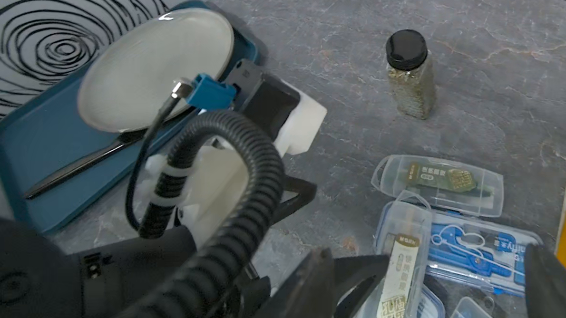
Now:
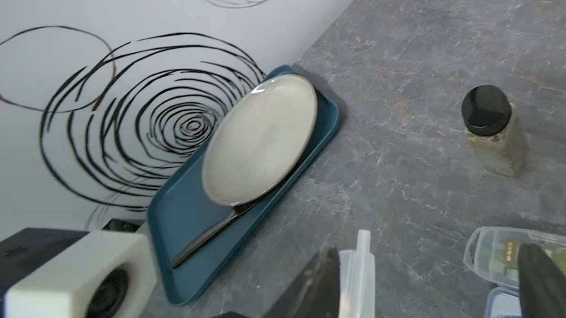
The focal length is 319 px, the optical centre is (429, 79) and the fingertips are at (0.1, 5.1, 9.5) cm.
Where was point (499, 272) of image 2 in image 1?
[401, 189]
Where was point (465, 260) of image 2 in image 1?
[373, 182]
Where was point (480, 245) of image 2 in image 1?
[386, 170]
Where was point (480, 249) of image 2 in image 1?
[387, 172]
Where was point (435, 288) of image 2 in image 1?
[342, 206]
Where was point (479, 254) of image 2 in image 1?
[385, 176]
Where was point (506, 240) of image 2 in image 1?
[410, 164]
